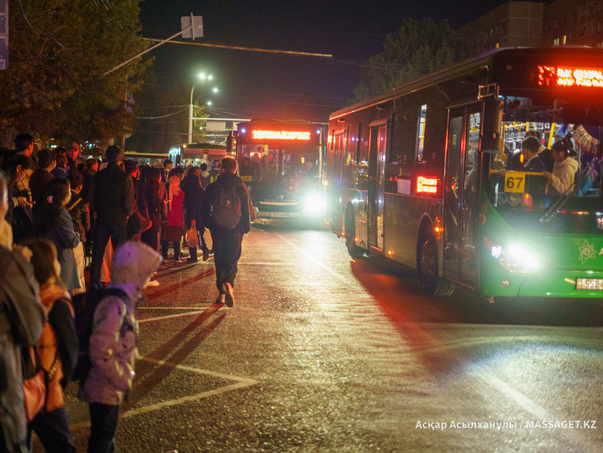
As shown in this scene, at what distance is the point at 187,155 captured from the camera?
45191 mm

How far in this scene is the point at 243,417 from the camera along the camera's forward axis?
5335 millimetres

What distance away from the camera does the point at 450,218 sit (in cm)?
974

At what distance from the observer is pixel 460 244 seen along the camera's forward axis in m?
9.39

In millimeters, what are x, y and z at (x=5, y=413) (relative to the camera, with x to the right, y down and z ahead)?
(-1163, 733, 2965)

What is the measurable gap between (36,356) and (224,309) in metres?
6.10

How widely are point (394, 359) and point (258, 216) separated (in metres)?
17.7

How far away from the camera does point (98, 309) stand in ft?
12.5

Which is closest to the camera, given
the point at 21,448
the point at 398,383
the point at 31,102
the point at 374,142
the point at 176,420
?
the point at 21,448

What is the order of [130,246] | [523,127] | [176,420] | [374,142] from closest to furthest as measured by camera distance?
[130,246] < [176,420] < [523,127] < [374,142]

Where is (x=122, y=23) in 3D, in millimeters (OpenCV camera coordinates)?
(-8012, -9091, 33829)

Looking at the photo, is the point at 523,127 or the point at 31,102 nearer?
the point at 523,127

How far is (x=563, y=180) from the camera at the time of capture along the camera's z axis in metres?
8.67

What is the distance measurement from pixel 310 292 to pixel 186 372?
4.53 meters

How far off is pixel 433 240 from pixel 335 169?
7.60 metres

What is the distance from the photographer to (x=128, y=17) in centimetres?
3383

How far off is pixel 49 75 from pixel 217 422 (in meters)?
21.6

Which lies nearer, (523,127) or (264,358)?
(264,358)

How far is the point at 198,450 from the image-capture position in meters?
4.71

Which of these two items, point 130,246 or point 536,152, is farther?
point 536,152

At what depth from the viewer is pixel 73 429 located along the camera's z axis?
16.8ft

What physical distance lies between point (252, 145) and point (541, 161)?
53.9ft

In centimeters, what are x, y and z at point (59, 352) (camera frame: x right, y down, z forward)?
(-111, 58, 348)
